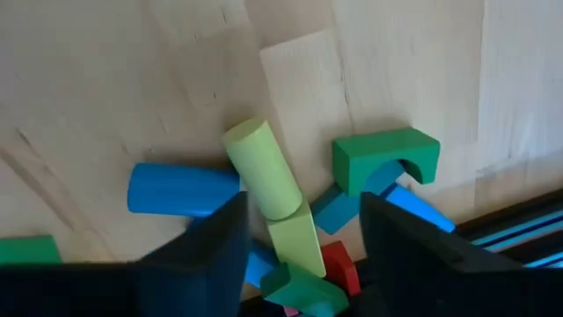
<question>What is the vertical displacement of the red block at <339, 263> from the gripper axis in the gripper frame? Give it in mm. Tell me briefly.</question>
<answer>98 mm down.</answer>
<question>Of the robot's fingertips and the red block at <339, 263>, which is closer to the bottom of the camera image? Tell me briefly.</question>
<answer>The red block at <339, 263> is closer to the bottom edge than the robot's fingertips.</answer>
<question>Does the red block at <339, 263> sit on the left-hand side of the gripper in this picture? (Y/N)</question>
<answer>N</answer>
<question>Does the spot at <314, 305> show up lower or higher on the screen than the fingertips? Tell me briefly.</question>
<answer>In the 2D image, the spot at <314, 305> appears lower than the fingertips.</answer>
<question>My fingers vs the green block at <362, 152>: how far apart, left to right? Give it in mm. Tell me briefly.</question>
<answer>Approximately 39 mm to the right.</answer>
